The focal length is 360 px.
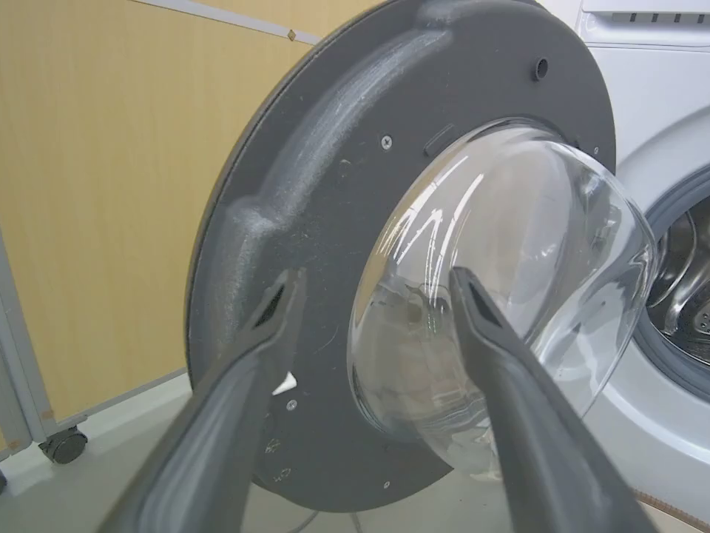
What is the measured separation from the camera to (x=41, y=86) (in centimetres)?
43.5

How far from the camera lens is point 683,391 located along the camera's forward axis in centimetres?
45.4

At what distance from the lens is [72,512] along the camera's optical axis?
620 millimetres

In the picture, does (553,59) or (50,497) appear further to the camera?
(50,497)

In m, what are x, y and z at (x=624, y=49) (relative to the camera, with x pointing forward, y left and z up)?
(0.393, -0.324, 0.262)

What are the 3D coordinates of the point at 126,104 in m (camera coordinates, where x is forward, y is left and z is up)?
(0.505, 0.314, 0.223)

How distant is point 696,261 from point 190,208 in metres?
1.00

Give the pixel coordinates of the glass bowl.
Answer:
(506, 281)

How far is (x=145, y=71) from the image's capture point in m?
0.51

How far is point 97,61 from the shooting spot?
0.46m

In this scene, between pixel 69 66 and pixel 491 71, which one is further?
pixel 69 66

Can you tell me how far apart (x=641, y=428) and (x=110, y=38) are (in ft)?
2.95

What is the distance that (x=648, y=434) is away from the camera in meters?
0.48

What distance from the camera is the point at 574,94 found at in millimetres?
281

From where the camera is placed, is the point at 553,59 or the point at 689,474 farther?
the point at 689,474

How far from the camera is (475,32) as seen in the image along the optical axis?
20.5 centimetres

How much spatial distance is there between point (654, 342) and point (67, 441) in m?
0.99

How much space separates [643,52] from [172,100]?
63.1 cm
